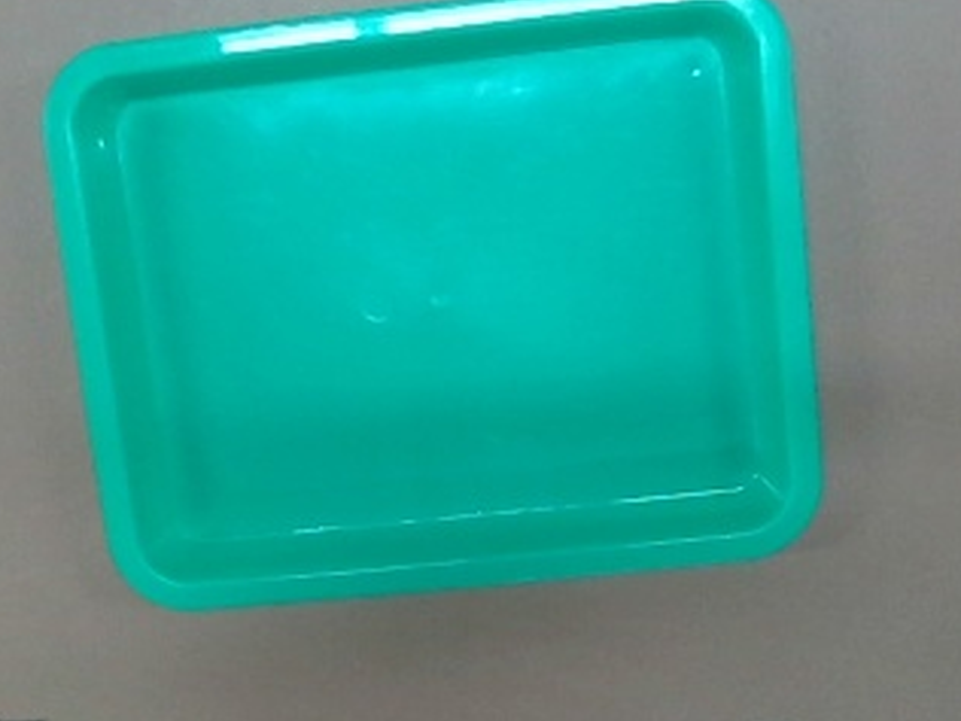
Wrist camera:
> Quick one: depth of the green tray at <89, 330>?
approx. 54.6 centimetres
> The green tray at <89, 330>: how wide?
approx. 33.8 centimetres
